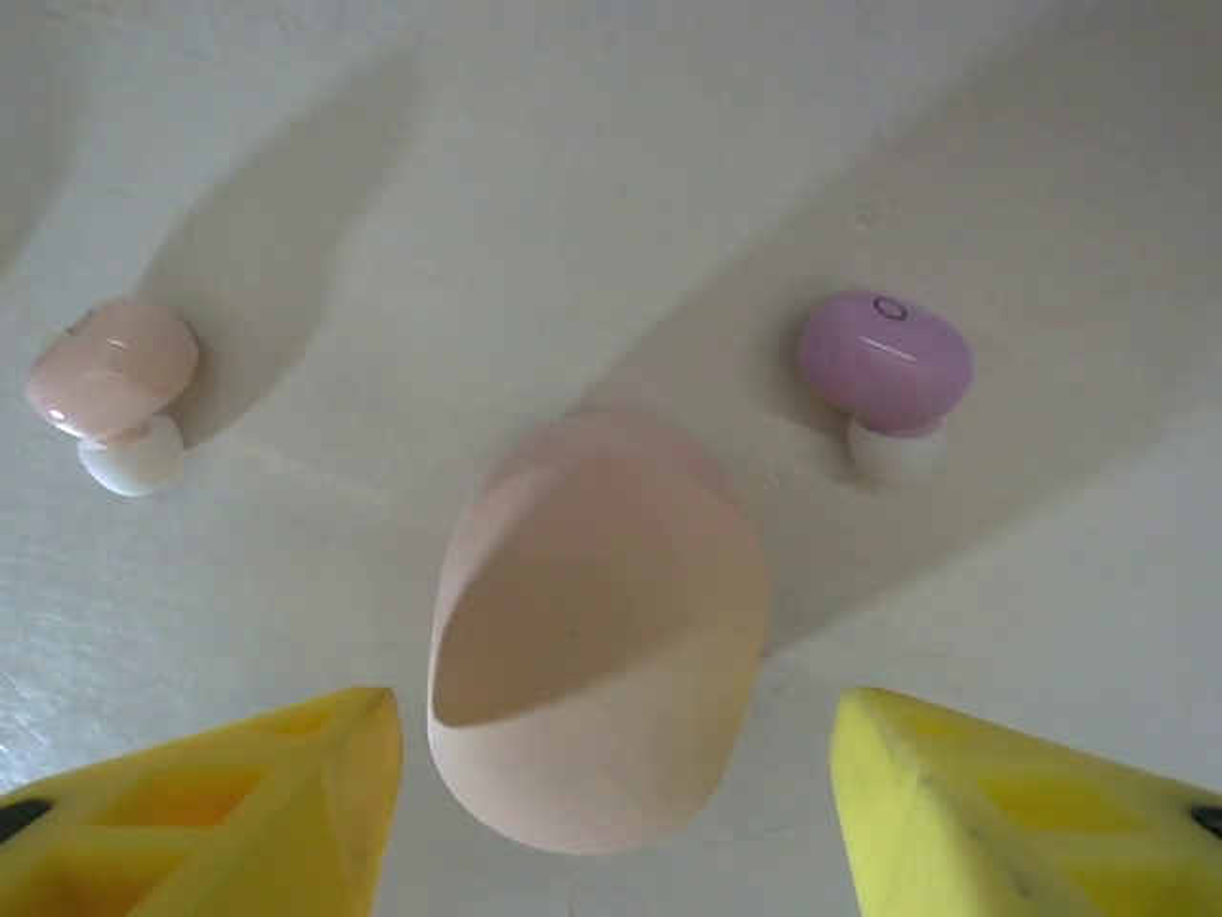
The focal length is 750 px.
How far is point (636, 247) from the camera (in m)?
0.099
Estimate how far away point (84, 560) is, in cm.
11.8
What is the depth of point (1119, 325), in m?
0.100
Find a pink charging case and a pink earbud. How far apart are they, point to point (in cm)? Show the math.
Pink charging case: pixel (596, 631), depth ≈ 8.9 cm
Pink earbud: pixel (109, 373), depth ≈ 9.3 cm
Difference in the image plane ≈ 6.9 cm
Depth difference = 9.3 - 8.9 = 0.4 cm
Distance = √(difference in the image plane² + depth difference²) = √(6.9² + 0.4²) = 6.9 cm
